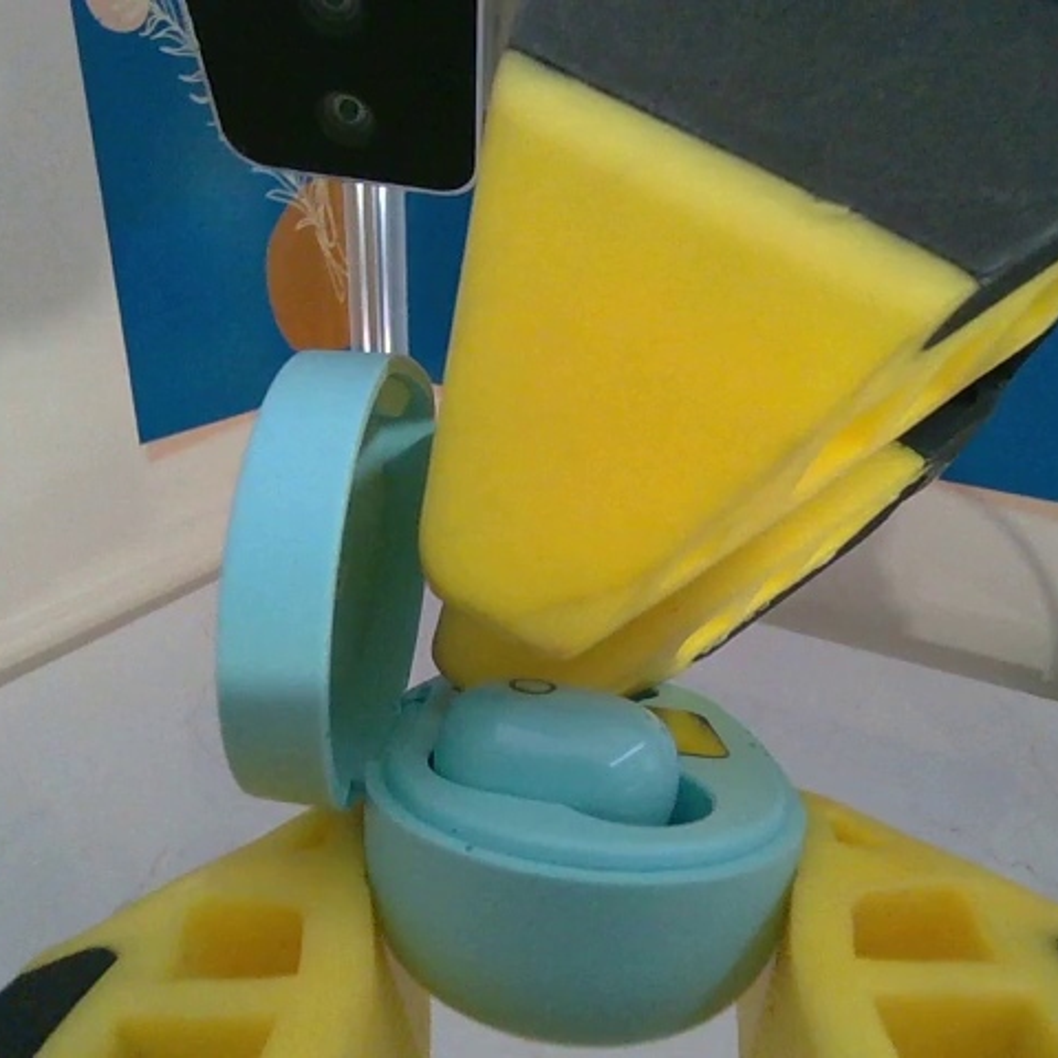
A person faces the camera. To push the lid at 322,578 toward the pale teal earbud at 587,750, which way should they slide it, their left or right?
Left
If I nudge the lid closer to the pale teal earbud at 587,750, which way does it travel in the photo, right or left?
Right
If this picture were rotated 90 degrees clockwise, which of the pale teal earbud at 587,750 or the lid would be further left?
The pale teal earbud
